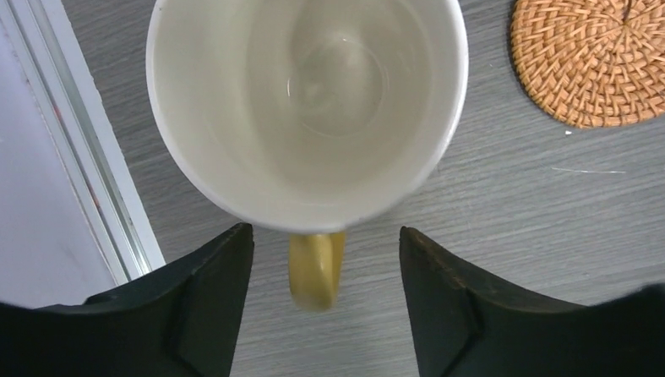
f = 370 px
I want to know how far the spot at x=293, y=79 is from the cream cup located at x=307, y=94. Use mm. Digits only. 10
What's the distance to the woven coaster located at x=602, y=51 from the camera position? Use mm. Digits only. 172
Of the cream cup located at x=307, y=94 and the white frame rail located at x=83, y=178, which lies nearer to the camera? cream cup
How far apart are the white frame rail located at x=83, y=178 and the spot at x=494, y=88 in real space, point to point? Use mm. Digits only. 245
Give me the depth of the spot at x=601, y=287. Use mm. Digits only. 206
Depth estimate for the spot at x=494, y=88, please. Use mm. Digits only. 186
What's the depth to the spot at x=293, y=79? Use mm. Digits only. 188
